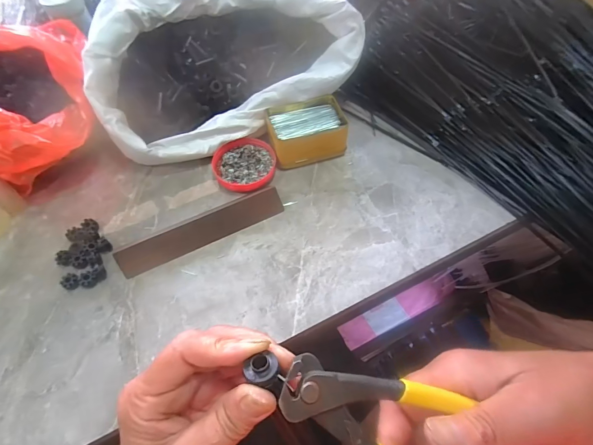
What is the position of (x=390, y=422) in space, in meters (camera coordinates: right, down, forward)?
(0.054, 0.116, 0.196)

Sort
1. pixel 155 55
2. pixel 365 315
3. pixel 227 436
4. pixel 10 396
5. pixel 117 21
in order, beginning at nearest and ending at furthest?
pixel 227 436, pixel 10 396, pixel 117 21, pixel 155 55, pixel 365 315

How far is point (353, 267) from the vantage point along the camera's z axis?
0.424 meters

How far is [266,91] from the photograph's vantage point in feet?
1.660

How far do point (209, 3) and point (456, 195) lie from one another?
1.503 ft

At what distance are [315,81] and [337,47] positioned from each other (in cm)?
5.5

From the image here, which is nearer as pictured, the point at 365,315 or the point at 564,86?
the point at 564,86

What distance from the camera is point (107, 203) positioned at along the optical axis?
490 millimetres

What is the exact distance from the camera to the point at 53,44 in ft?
1.639

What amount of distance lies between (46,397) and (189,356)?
0.280 metres

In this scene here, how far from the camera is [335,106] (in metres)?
0.524

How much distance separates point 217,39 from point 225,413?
1.771ft

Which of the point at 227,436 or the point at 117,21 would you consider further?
the point at 117,21

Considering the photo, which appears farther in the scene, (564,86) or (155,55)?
(155,55)

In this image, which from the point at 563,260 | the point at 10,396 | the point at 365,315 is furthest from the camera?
the point at 365,315

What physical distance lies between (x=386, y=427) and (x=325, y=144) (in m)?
0.392

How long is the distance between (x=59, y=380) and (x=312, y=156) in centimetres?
41.3

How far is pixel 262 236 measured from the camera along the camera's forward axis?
447 millimetres

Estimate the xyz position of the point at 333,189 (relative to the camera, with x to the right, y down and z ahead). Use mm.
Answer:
(54, -47, 491)

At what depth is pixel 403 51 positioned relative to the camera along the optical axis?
1.888 ft

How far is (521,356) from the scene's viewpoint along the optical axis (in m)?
0.195

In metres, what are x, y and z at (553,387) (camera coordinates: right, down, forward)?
(0.131, 0.084, 0.173)

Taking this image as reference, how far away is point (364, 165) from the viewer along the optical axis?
51.7 centimetres
